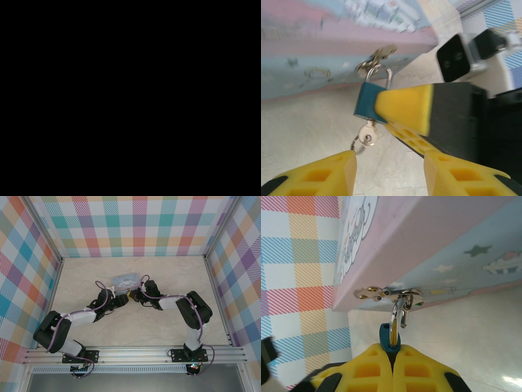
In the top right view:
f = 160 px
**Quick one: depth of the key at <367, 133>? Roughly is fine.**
11 centimeters

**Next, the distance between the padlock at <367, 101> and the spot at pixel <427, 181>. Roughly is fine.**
6 centimeters

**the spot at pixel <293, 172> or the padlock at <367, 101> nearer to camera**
the spot at pixel <293, 172>

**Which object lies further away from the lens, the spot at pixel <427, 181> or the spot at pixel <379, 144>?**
the spot at pixel <379, 144>

